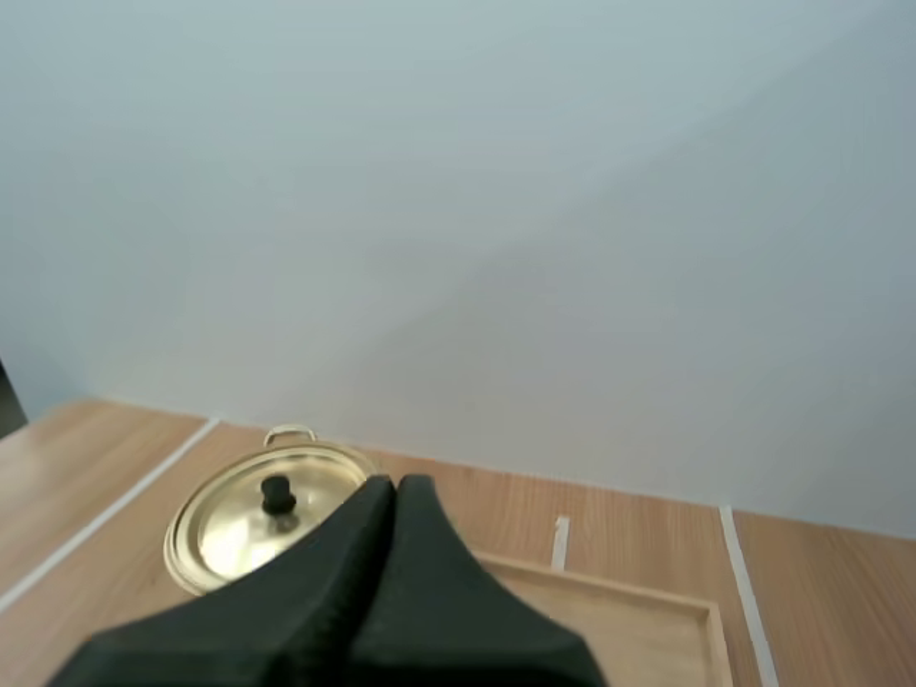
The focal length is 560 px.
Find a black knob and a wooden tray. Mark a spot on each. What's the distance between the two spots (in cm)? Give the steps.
Black knob: pixel (278, 501), depth ≈ 44.6 cm
Wooden tray: pixel (650, 637), depth ≈ 43.4 cm
Gap in the image plane ≈ 31.5 cm
Depth gap = 44.6 - 43.4 = 1.2 cm
Total distance = sqrt(gap in the image plane^2 + depth gap^2) = sqrt(31.5^2 + 1.2^2) = 31.5 cm
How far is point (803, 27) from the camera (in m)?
0.392
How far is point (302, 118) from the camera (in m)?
0.510
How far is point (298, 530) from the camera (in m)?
0.442
